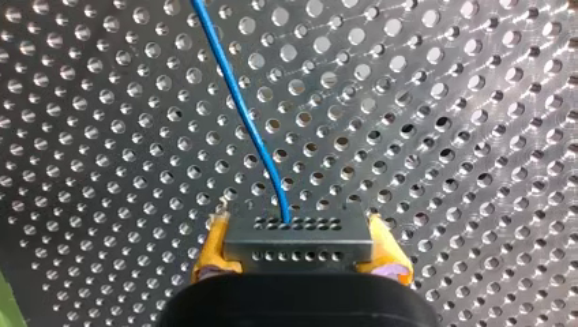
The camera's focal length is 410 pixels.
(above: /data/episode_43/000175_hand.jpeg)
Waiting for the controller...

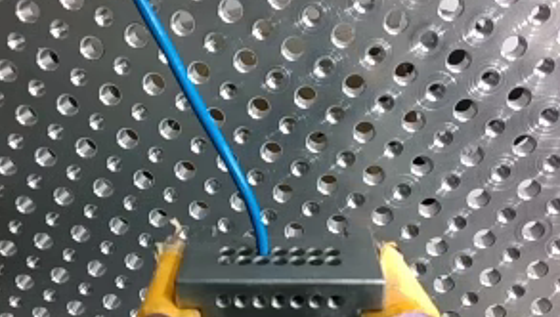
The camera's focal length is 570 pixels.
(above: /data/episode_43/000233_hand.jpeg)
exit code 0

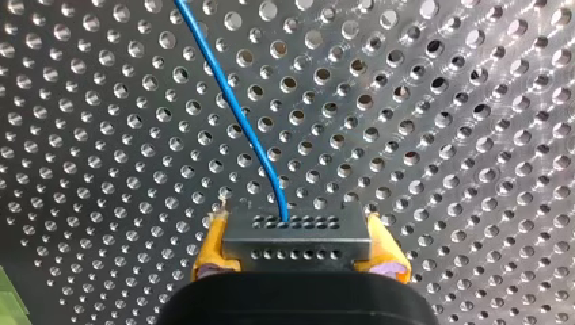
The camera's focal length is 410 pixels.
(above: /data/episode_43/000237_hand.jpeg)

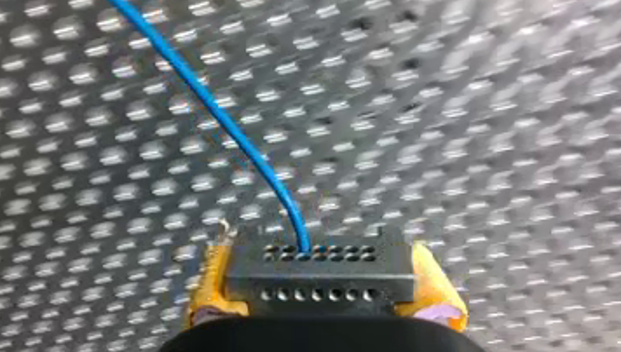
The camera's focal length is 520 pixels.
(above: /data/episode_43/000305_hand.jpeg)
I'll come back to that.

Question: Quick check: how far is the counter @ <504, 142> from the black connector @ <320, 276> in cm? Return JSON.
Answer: {"result_cm": 16.0}

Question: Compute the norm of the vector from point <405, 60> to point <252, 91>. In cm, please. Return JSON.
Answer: {"result_cm": 6.8}

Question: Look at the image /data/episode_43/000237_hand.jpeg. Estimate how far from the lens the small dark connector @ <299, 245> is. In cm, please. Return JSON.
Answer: {"result_cm": 10.9}

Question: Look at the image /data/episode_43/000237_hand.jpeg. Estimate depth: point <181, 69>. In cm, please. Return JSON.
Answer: {"result_cm": 23.9}

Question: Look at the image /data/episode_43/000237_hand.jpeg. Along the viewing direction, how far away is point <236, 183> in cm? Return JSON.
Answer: {"result_cm": 26.7}

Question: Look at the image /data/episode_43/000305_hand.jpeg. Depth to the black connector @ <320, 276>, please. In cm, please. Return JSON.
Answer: {"result_cm": 10.9}

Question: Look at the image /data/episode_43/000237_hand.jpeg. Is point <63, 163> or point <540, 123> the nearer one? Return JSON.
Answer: {"result": "point <540, 123>"}

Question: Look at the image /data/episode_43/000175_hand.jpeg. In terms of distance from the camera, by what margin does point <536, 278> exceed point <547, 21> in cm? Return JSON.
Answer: {"result_cm": 5.5}

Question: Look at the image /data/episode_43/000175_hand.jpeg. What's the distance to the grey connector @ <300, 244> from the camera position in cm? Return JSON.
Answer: {"result_cm": 10.8}

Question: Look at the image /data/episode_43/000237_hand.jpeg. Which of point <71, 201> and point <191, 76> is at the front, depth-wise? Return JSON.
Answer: {"result": "point <191, 76>"}

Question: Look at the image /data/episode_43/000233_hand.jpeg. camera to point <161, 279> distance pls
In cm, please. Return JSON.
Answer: {"result_cm": 11.7}

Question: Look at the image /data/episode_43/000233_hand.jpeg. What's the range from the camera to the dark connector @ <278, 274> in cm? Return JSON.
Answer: {"result_cm": 10.9}

